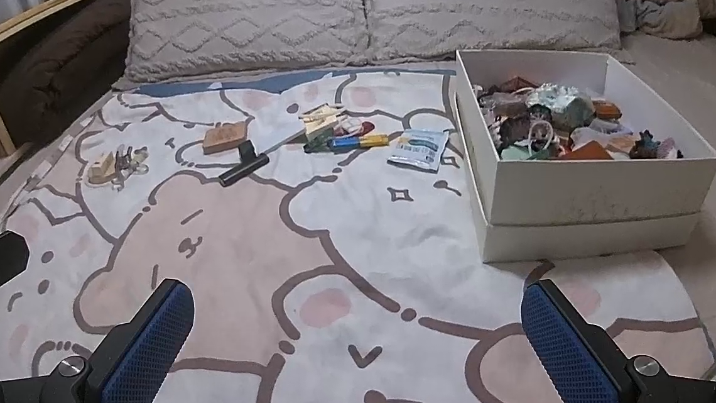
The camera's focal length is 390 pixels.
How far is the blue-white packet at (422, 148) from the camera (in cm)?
54.3
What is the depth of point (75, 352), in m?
0.283
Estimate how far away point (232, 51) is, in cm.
88.3
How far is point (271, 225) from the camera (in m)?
0.436
